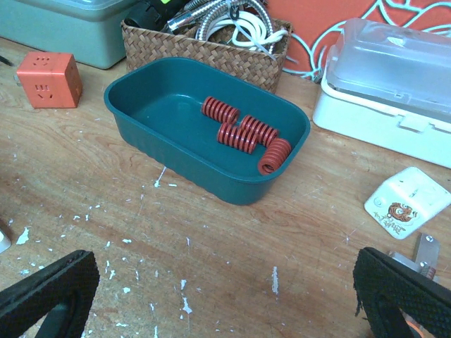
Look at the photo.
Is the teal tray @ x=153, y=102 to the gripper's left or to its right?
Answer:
Confirmed: left.
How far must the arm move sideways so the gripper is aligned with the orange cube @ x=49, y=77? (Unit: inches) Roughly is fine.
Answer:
Roughly 9 inches left.
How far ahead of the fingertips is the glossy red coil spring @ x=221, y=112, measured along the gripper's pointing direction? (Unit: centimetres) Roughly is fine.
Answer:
32 centimetres ahead.
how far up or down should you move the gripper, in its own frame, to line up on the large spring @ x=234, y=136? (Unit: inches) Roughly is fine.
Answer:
Shift 2 inches down.
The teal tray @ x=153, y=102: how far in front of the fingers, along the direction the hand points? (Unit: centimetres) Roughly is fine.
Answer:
Roughly 35 centimetres.
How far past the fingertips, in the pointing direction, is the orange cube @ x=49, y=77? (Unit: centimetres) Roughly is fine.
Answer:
30 centimetres from the fingertips.
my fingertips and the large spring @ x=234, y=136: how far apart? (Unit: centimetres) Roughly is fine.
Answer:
I'd put it at 28 centimetres.
